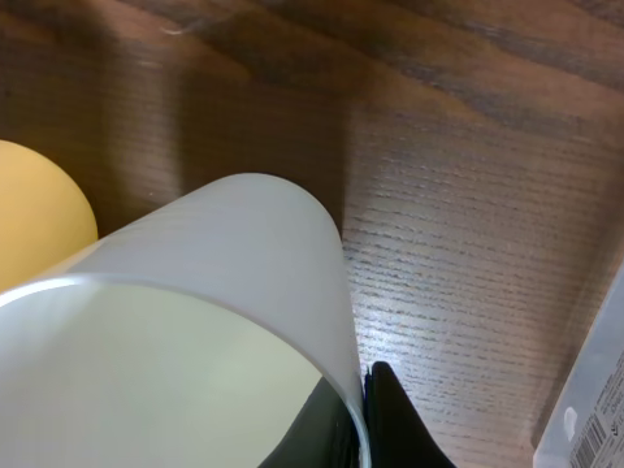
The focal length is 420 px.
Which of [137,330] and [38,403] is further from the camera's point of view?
[137,330]

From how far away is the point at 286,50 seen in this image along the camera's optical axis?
0.126 m

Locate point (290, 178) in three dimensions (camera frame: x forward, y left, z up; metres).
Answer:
(0.142, 0.007, 0.018)

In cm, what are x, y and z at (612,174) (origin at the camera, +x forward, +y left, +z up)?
(12.8, -9.8, 1.9)

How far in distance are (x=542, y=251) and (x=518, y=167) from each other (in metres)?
0.034

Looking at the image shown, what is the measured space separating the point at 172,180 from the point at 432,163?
8.7 cm

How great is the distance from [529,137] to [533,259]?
45 mm

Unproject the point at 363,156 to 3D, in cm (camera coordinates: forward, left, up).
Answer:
(13.6, -1.7, 2.5)

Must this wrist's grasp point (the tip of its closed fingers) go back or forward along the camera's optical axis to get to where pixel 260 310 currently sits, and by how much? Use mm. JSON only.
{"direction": "back", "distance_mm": 27}

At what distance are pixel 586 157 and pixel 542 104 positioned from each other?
0.024 meters

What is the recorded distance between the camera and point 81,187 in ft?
0.501

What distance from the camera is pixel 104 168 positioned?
14.8cm

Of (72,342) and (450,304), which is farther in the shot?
(450,304)

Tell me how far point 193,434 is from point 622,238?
5.88 inches

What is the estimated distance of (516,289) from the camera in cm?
15.0

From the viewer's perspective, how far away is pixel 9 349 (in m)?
0.086

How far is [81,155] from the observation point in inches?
5.80

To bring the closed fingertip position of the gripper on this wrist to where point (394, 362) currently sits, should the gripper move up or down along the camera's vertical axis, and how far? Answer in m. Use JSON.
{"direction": "down", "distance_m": 0.019}

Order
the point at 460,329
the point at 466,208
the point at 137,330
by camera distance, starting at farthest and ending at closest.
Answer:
the point at 460,329
the point at 466,208
the point at 137,330

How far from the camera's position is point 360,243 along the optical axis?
0.149 m

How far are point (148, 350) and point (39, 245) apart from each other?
0.041 m

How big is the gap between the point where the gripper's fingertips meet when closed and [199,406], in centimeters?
4.6

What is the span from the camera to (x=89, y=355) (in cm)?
10.5

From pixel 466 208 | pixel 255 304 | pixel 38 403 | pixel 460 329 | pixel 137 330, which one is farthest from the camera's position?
pixel 460 329

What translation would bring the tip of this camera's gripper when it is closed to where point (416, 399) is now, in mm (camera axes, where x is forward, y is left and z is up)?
(83, -37, -38)

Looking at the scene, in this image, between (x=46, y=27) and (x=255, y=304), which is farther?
(x=46, y=27)

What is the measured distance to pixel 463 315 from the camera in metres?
0.157
